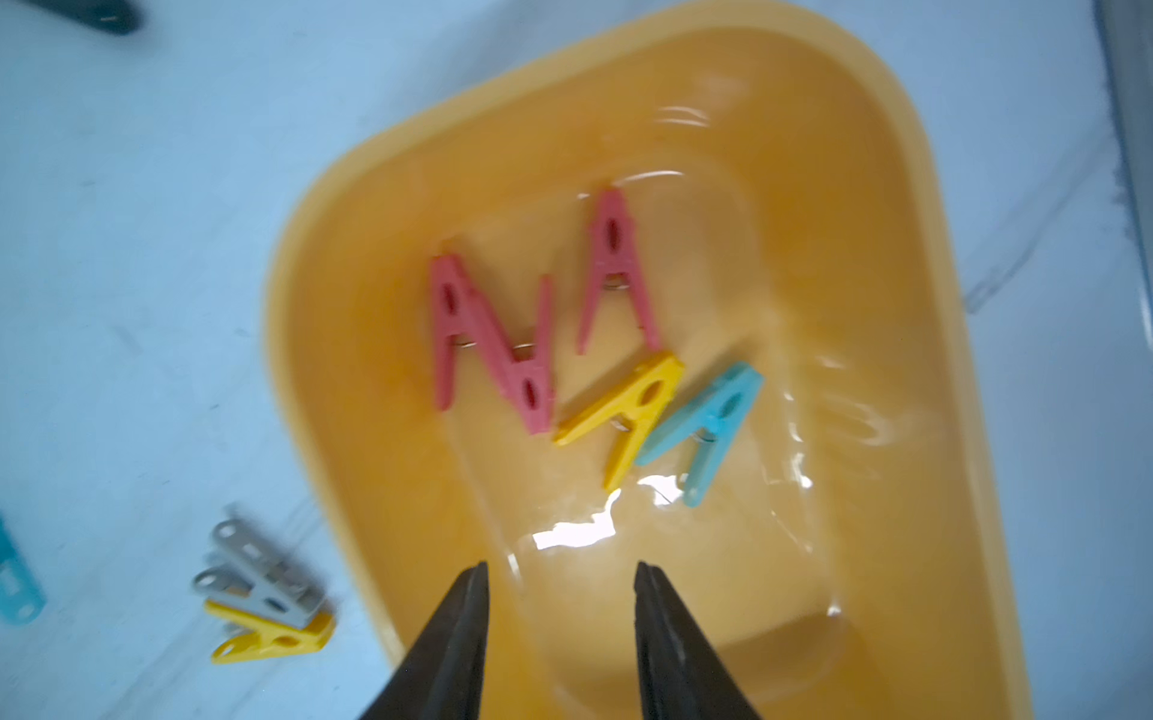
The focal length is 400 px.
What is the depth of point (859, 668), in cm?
16.6
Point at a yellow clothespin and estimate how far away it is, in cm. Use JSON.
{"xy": [638, 398], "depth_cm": 15.2}
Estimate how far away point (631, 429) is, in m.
0.157
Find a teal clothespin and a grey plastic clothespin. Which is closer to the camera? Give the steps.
Teal clothespin: pixel (714, 413), depth ≈ 15.2 cm
Grey plastic clothespin: pixel (254, 583), depth ≈ 18.0 cm
Depths: 15.2 < 18.0
Closer: teal clothespin
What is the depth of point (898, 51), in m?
0.138
